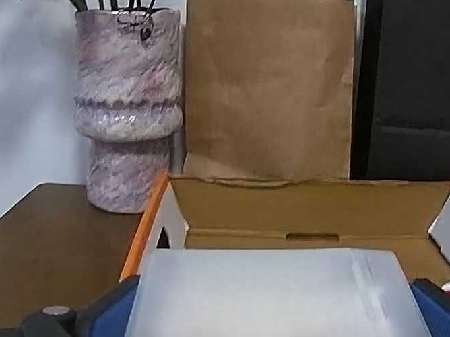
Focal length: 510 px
Q1. If the gripper fingers can only open to 20cm, is the vase at pixel (128,99) too wide to fit between them? True or false?
A1. false

Q2. In image coordinates, must the vase at pixel (128,99) move up or down to reach the frosted plastic case at pixel (233,336)?
A2. down

Q3. Is the vase at pixel (128,99) at a larger or smaller distance from the camera than the frosted plastic case at pixel (233,336)? Say farther or closer.
A3. farther

